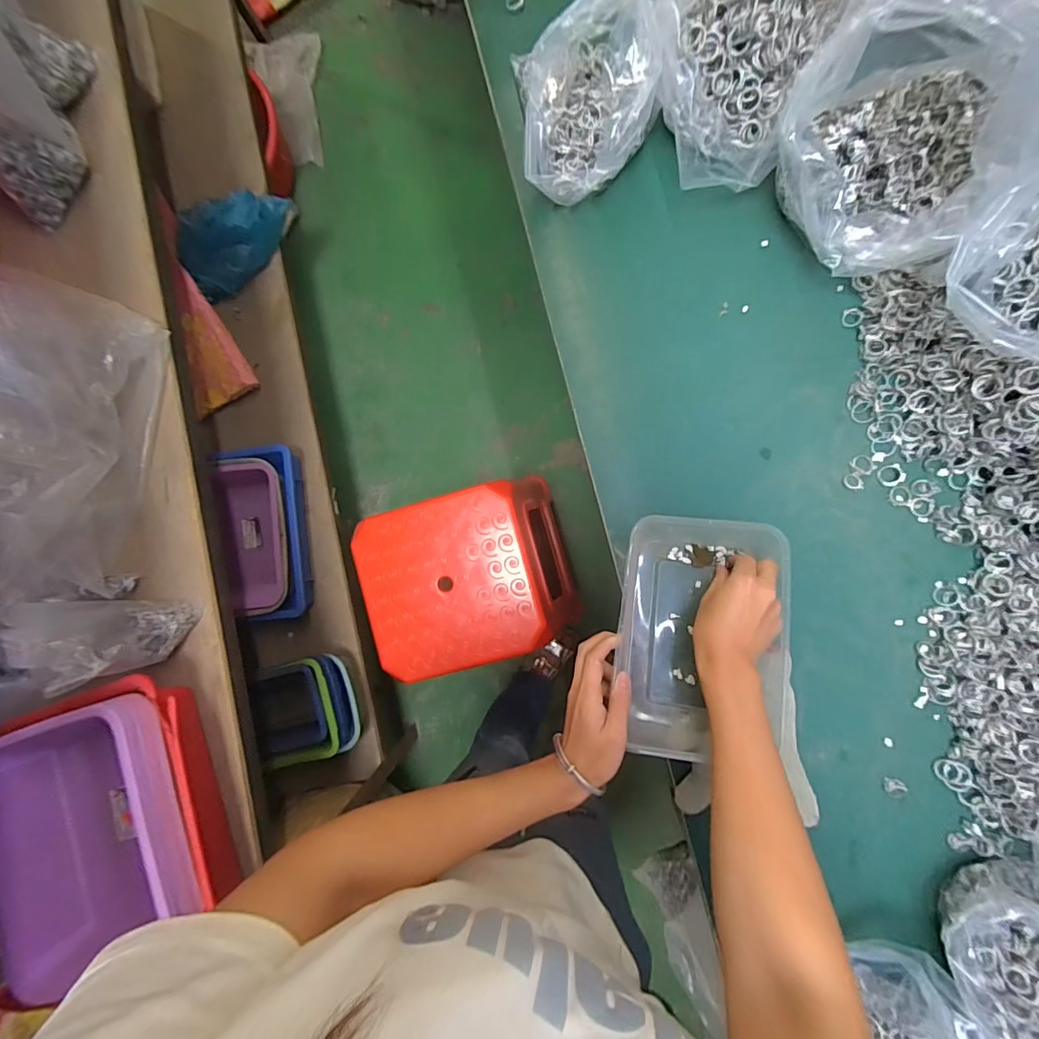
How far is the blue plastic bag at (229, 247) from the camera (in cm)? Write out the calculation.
Edge pixels: (177, 217), (295, 217)
Physical span ~ 26.7 cm
Span in pixels = 295 - 177 = 118 px
Focal length ~ 470 px
Depth = focal length * physical span / span in pixels = 470 * 26.7 / 118 = 106.3 cm
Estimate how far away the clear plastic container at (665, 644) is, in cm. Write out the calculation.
Edge pixels: (702, 518), (702, 763)
Physical span ~ 24.1 cm
Span in pixels = 763 - 518 = 245 px
Depth = focal length * physical span / span in pixels = 470 * 24.1 / 245 = 46.2 cm
